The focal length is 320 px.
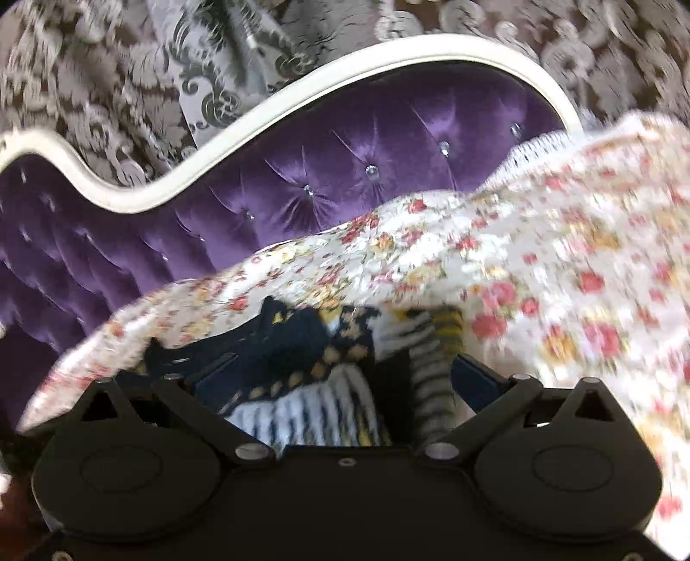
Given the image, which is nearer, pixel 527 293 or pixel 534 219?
pixel 527 293

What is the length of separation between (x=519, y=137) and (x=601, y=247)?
209 millimetres

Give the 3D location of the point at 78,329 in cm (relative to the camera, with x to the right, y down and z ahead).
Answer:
(-59.1, 10.3, 51.2)

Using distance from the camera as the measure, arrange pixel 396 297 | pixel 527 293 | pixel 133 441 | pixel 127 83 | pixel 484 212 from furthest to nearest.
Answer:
pixel 127 83
pixel 484 212
pixel 396 297
pixel 527 293
pixel 133 441

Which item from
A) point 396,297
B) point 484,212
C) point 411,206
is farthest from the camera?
point 411,206

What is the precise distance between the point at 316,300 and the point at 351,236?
105 mm

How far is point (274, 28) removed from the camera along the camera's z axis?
0.263 meters

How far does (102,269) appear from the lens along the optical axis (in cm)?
48.6

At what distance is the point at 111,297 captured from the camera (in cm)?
51.0

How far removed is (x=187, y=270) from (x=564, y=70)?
664 millimetres

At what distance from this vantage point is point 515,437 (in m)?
0.056

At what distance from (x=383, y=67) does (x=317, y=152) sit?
142 millimetres

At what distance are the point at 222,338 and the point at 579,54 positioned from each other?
575mm

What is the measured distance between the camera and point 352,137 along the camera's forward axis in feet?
1.182

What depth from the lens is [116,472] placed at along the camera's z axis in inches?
1.62

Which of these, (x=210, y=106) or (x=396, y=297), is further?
(x=210, y=106)

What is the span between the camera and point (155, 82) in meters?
0.345

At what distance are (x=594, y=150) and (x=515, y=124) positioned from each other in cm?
11.4

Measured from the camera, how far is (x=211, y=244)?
46.3 cm

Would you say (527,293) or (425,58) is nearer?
(527,293)

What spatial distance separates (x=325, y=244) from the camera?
376 mm

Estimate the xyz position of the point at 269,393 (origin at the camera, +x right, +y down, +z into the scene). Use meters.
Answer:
(-0.050, 0.069, 0.189)

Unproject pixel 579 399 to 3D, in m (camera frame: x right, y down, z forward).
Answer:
(0.063, 0.032, 0.067)
